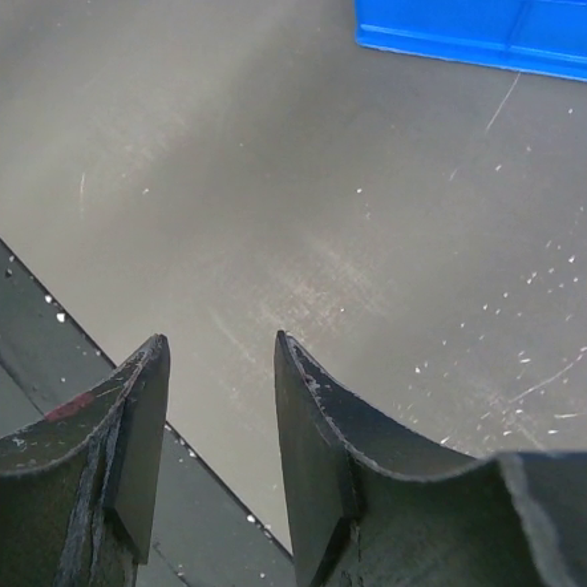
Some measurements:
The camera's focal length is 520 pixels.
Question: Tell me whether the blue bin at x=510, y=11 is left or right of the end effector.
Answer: right

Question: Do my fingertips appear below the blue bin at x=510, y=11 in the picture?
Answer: yes

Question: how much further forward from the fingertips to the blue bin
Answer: 174 millimetres

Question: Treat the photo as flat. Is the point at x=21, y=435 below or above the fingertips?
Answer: below

